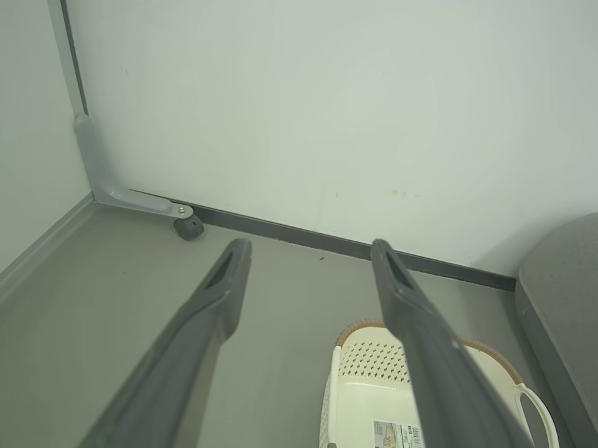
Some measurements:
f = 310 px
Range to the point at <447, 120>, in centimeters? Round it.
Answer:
55
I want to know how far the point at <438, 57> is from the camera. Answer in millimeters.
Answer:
494
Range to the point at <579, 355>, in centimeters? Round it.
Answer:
48
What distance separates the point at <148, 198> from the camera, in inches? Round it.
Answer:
28
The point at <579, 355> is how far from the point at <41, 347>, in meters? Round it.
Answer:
0.93
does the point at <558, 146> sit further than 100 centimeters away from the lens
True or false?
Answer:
False.
